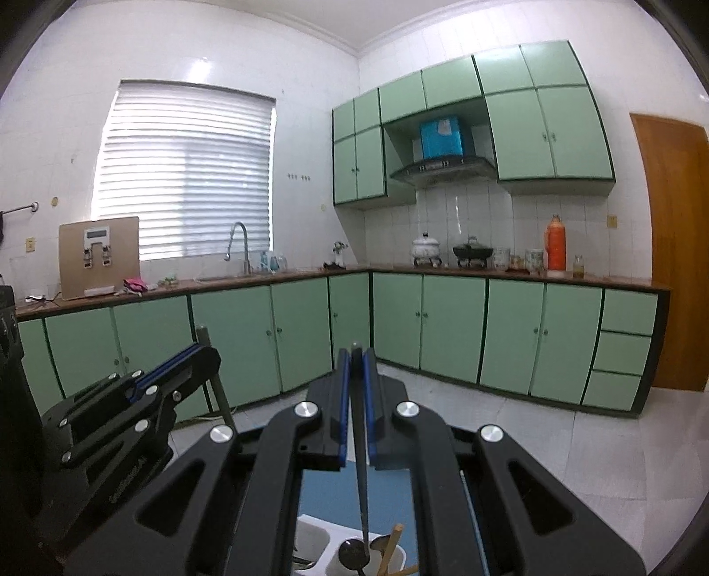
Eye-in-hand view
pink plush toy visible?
no
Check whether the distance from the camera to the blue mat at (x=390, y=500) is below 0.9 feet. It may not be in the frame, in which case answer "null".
no
